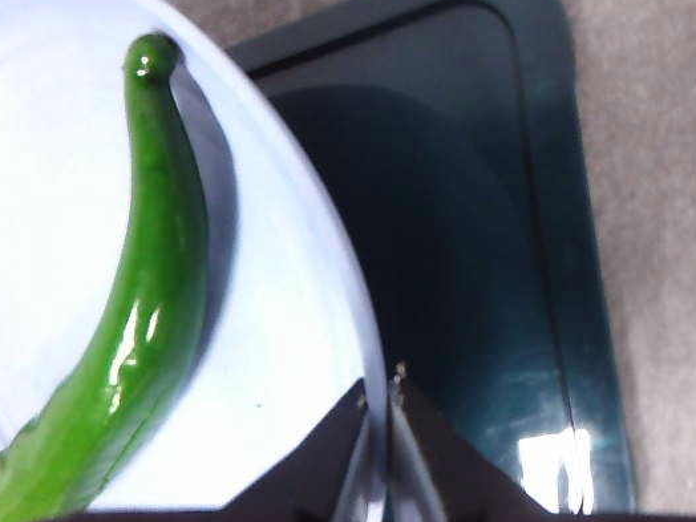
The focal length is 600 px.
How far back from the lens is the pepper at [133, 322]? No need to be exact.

149 mm

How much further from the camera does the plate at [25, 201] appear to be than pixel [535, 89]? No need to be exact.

35 mm

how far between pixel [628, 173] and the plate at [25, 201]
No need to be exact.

167 mm

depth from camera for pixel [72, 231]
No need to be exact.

177 mm

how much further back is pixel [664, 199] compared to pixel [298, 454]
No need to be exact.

46 mm

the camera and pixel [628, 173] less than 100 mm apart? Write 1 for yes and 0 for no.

0

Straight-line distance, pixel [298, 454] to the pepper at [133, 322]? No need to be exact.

72 mm

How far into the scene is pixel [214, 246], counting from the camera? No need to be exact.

156 mm

